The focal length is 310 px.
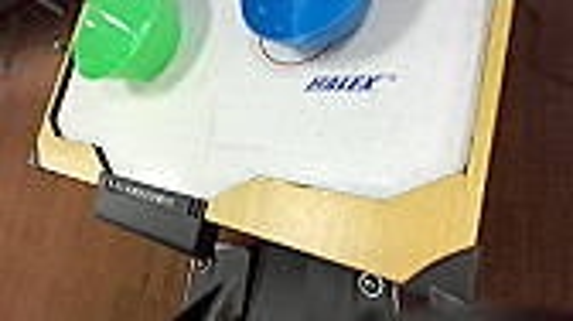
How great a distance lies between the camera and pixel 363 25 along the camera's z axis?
327mm

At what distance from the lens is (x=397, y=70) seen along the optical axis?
0.298 metres

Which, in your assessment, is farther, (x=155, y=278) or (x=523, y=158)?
(x=155, y=278)

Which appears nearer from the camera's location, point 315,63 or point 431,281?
point 431,281

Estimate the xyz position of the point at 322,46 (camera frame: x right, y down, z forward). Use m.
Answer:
(0.039, -0.122, 0.330)

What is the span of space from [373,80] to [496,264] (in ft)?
2.652

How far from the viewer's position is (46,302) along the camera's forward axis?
1.974 m

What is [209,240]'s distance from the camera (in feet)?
1.301

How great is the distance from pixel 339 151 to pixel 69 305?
2210 mm

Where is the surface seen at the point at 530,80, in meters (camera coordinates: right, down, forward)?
(0.713, -0.234, 0.896)

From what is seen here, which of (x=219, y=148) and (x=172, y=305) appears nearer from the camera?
(x=219, y=148)

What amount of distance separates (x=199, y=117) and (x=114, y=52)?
261 mm

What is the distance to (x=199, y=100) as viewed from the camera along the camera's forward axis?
42.8 centimetres

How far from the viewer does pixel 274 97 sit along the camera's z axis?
1.196 ft

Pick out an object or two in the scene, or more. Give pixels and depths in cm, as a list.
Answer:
- green bowl [127,35]: 55.8 cm
- blue bowl [301,18]: 36.6 cm

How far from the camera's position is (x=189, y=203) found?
0.388 meters

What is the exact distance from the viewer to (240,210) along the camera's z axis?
355 mm

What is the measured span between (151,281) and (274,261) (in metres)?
0.950
